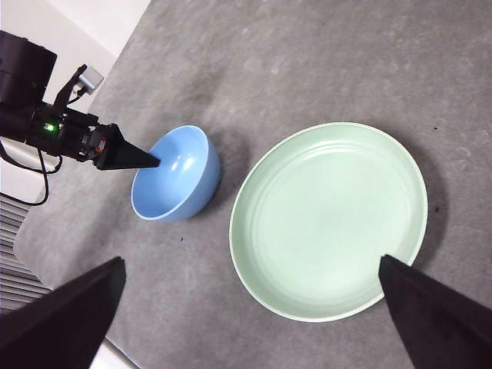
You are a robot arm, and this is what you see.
pointing line of jaws within 0.05 meters of the green plate @ (330, 219)
Return a boolean.
Answer: false
Is the blue bowl @ (181, 181) to the gripper's left or to its right?
Answer: left
Forward gap along the gripper's axis between gripper tips and the green plate @ (330, 219)? I need it in m. Number only.
Answer: 0.201
What forward distance along the tool axis separates the fingertips from the blue bowl @ (181, 181)? I need it in m. Number only.
Answer: 0.353
